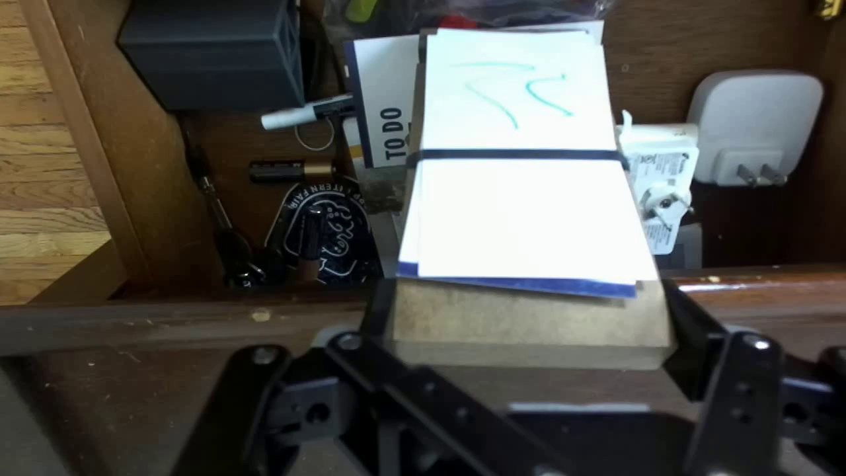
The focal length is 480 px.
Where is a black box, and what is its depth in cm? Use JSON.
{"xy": [209, 48], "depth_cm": 22.3}
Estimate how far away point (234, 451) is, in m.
0.08
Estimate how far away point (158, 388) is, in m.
0.23
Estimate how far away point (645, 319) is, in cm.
14.2
